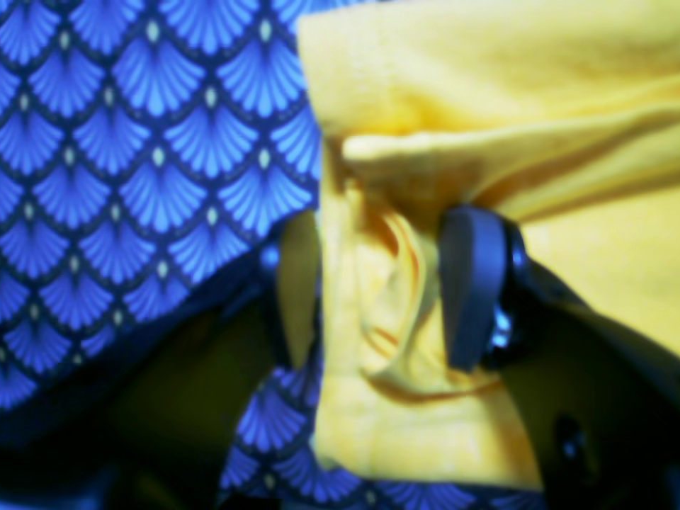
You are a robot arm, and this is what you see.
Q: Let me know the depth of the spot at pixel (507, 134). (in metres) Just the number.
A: 0.10
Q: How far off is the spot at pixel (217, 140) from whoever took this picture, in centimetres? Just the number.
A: 14
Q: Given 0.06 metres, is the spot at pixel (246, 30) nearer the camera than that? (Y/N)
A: N.
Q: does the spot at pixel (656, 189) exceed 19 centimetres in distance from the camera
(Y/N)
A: N.
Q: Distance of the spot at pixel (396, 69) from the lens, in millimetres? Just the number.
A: 102
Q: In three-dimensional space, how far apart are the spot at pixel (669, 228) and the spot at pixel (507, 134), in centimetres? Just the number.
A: 5
